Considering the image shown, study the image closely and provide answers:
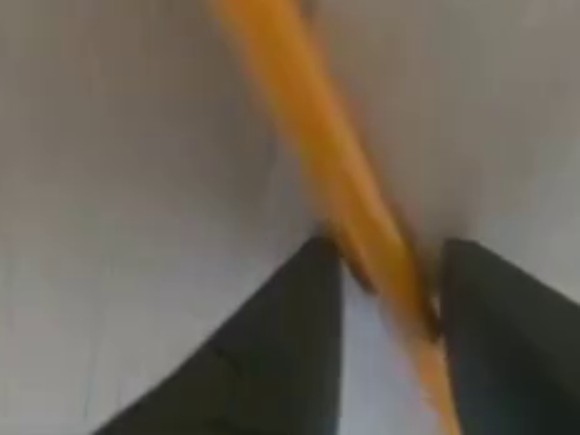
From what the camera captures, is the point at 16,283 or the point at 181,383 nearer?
the point at 181,383

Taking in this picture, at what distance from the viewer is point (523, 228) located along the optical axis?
9.7 centimetres

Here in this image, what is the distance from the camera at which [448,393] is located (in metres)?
0.108

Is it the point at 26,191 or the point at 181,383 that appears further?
the point at 26,191

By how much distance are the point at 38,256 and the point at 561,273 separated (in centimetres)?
6.4

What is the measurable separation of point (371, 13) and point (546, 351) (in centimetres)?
3.8

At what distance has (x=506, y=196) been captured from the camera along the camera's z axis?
95 millimetres

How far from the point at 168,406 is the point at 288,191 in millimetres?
33

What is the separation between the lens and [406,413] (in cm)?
10.9

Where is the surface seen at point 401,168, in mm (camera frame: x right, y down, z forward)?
(13, -6, 92)

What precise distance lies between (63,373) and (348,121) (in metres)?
0.052

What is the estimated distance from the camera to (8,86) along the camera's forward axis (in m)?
0.090

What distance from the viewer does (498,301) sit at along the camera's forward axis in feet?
0.283

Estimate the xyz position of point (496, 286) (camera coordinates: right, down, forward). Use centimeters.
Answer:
(2.2, 0.7, 8.9)

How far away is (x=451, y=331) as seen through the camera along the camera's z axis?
0.323 ft

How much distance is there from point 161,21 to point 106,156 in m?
0.017

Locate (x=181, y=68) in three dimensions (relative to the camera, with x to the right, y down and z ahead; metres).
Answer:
(-0.012, -0.016, 0.089)

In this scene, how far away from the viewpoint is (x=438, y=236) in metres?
0.095

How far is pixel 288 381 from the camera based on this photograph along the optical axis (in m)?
0.070

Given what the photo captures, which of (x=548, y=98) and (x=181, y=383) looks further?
(x=548, y=98)
